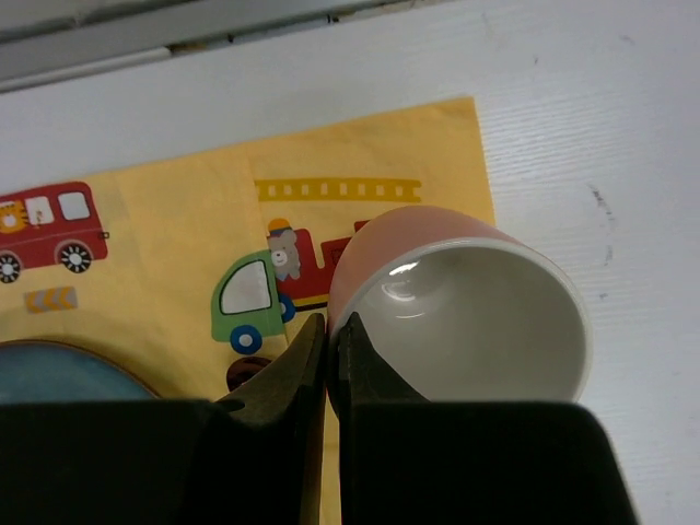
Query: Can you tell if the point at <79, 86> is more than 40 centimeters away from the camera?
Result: no
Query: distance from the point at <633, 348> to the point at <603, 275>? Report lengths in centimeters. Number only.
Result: 4.6
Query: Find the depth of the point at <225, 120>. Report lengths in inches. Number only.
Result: 9.9
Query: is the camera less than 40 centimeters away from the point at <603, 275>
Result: yes
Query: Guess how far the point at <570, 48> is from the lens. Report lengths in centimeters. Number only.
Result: 22.8
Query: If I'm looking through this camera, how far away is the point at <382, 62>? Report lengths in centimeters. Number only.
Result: 23.9
